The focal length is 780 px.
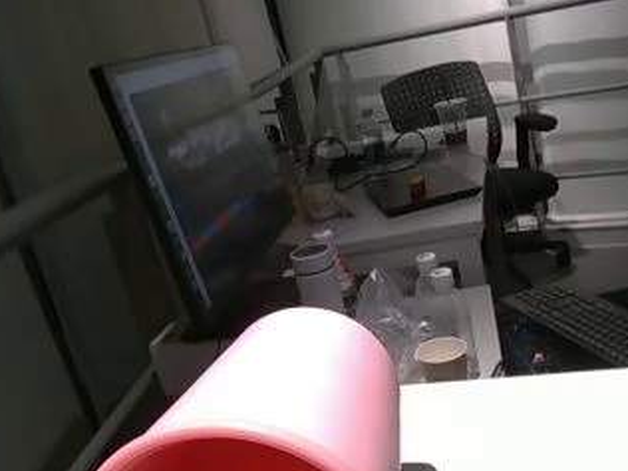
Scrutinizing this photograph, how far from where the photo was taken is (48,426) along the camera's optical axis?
136.1 cm

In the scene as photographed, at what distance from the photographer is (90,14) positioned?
5.849ft

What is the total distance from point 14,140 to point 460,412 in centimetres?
100.2

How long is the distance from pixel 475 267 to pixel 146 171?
76.4cm

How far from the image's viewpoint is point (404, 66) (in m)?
3.361

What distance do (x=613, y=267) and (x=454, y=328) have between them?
2.092m

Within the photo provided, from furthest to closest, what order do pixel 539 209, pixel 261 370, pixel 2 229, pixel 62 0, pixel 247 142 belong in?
pixel 539 209 > pixel 62 0 > pixel 247 142 > pixel 2 229 > pixel 261 370

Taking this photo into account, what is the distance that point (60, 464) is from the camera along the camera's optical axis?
4.508ft

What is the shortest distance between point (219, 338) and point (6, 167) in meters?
0.481

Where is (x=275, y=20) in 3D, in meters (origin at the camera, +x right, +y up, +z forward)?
(-0.163, 0.924, 3.410)

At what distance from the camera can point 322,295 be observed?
48.92 inches

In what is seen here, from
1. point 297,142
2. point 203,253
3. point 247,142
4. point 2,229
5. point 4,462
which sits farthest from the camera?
point 297,142

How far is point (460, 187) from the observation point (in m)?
1.788

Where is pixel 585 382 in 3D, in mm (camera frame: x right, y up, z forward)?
(271, -147, 759)

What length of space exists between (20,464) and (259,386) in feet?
4.089

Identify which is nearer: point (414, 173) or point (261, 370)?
point (261, 370)

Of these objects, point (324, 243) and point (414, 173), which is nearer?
point (324, 243)

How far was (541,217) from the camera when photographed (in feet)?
11.082

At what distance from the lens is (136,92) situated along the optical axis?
1.063 m

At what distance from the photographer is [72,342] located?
4.851 feet

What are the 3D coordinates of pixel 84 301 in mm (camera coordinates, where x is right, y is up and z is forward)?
(-446, -129, 1536)

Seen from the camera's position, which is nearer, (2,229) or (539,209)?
(2,229)

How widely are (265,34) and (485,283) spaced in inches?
77.78
